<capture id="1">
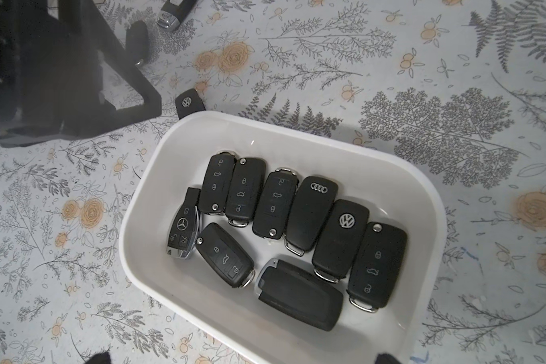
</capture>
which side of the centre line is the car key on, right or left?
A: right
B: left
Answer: A
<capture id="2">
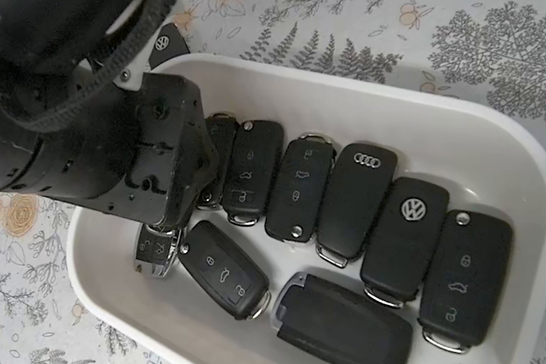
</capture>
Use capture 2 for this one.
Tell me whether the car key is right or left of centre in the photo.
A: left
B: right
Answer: B
